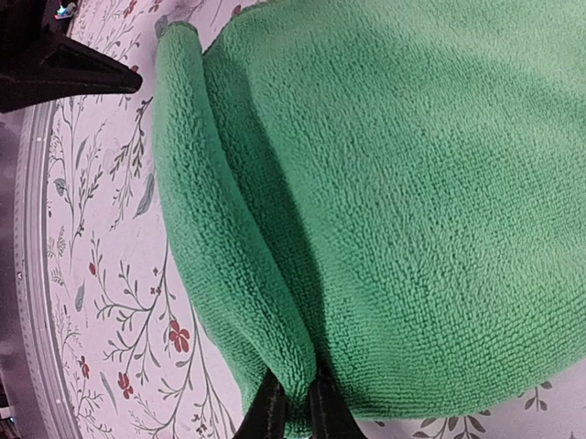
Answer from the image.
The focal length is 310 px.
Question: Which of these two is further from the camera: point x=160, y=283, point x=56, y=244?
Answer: point x=56, y=244

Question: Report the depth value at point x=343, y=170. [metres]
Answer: 0.084

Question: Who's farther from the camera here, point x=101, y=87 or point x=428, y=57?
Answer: point x=101, y=87

